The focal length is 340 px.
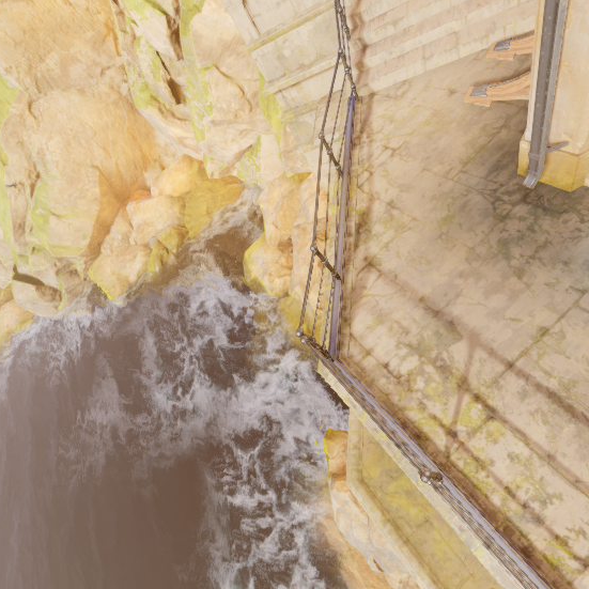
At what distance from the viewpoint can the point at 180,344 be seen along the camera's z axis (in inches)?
777

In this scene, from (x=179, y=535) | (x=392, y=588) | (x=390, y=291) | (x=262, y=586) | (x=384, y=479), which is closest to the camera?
(x=390, y=291)

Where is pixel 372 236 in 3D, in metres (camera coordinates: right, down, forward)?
(1.28, -0.93, 5.61)

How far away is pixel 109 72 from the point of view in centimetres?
1871

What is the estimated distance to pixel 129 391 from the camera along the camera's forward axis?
20.0 metres

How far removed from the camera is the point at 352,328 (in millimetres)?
5025

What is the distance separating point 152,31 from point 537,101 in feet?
56.1

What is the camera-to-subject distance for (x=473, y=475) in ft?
11.7

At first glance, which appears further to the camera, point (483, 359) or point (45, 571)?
point (45, 571)

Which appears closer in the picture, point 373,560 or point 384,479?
point 384,479

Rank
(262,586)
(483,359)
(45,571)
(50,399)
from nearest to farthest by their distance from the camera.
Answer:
(483,359) → (262,586) → (45,571) → (50,399)

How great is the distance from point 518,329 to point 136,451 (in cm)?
1915

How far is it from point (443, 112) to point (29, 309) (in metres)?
30.7

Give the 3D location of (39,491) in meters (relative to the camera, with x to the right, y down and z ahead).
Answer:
(-14.96, 11.55, 19.81)

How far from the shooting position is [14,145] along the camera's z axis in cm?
1893

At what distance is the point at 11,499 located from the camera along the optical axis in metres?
20.6

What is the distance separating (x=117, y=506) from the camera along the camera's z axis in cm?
1666

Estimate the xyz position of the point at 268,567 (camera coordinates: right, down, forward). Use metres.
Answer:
(-0.93, 10.01, 12.19)

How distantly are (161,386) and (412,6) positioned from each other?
18813 mm

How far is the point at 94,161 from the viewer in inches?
826

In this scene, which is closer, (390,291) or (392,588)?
(390,291)

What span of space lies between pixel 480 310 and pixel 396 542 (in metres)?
6.91

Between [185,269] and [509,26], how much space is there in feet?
65.0
